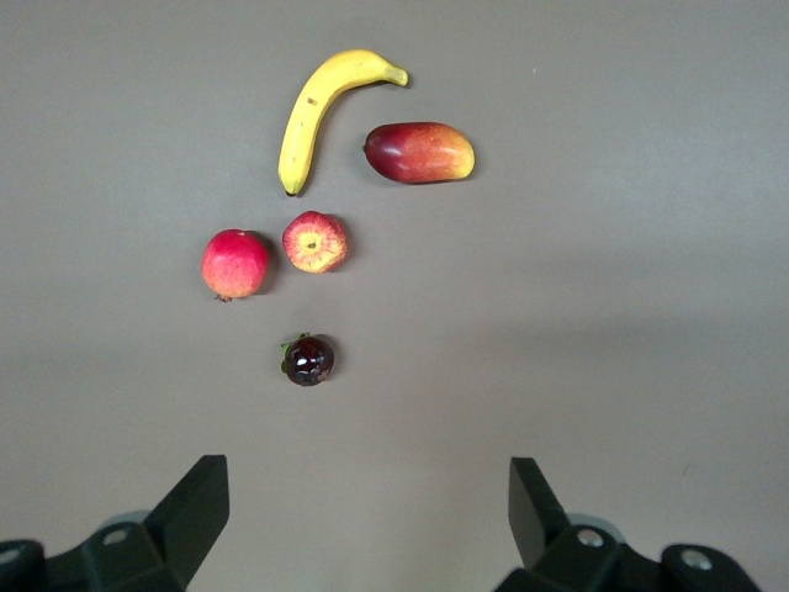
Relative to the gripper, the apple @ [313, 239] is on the left.
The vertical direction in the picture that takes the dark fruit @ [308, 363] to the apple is up.
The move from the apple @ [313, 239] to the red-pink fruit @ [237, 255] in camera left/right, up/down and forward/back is 3.4 in left, 0.7 in down and 0.2 in forward.
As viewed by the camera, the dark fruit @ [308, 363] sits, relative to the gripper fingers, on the left.
